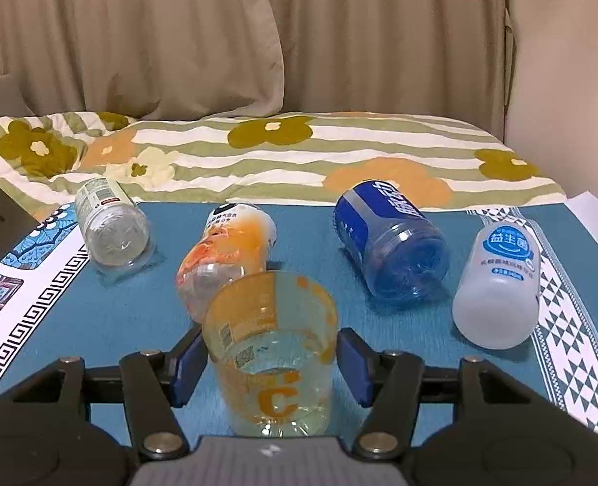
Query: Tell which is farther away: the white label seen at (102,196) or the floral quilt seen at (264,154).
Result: floral quilt
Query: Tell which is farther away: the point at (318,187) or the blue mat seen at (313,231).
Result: point at (318,187)
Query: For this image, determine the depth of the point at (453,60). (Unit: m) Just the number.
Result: 1.229
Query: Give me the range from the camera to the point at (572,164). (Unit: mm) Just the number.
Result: 845
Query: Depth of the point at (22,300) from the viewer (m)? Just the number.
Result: 0.273
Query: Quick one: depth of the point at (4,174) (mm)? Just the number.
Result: 869
